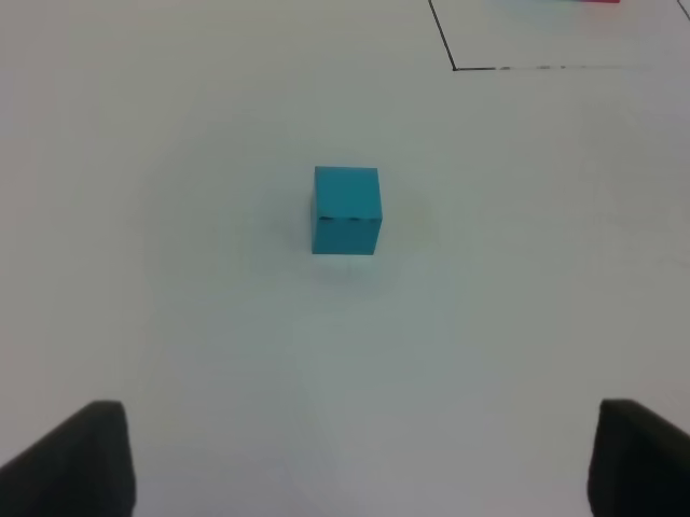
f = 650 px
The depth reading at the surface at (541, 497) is 13 inches.
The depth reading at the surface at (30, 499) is 3 inches.
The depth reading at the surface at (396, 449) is 13 inches.
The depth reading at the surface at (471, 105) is 20 inches.
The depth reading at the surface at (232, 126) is 18 inches.
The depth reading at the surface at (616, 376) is 14 inches.
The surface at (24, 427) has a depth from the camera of 12 inches.
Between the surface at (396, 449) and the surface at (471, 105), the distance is 11 inches.
